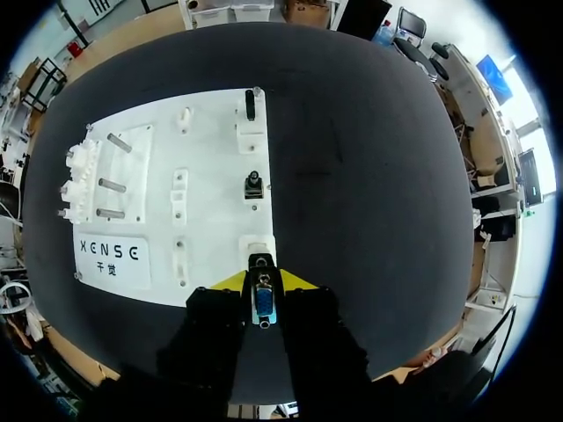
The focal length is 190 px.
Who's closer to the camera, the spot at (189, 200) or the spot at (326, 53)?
The spot at (189, 200) is nearer the lens.
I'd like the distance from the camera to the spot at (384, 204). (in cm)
20.5cm, roughly.
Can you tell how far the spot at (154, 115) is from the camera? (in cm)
Depth: 18.5cm.
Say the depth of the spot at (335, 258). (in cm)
Its depth is about 19.1cm.
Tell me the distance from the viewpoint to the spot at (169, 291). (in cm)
It's 16.3cm away.
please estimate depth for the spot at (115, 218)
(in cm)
Estimated at 16.2cm.
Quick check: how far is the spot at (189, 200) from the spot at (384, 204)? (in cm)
About 22.9cm, straight-line.
